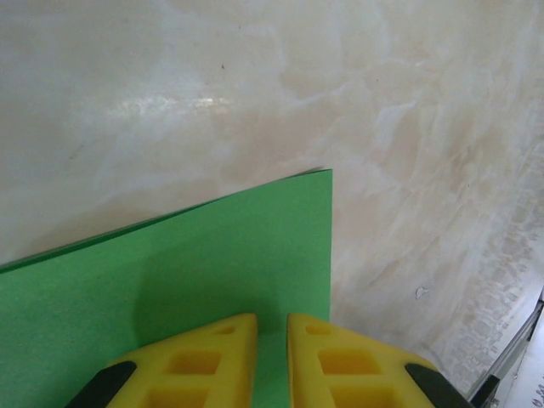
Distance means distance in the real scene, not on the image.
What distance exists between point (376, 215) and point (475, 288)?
17.4 centimetres

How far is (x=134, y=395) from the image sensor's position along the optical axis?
0.055 metres

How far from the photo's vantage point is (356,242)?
0.377ft

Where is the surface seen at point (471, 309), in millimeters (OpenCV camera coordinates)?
(155, 78, 250)

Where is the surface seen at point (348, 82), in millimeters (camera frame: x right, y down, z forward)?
(22, -33, 88)

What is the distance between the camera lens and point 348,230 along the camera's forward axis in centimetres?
11.0

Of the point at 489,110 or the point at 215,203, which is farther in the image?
the point at 489,110

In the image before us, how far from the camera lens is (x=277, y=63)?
0.072 meters

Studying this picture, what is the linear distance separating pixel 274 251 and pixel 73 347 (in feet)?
0.160

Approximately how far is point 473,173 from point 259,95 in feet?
0.466

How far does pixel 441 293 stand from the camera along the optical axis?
7.60 inches

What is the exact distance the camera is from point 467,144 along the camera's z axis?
150mm

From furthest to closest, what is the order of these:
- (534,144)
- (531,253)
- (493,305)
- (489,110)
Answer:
(531,253) > (493,305) > (534,144) > (489,110)

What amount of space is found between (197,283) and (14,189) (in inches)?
1.57

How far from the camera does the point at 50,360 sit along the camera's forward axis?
0.197 feet

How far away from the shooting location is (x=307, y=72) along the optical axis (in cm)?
7.8

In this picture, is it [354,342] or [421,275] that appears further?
[421,275]
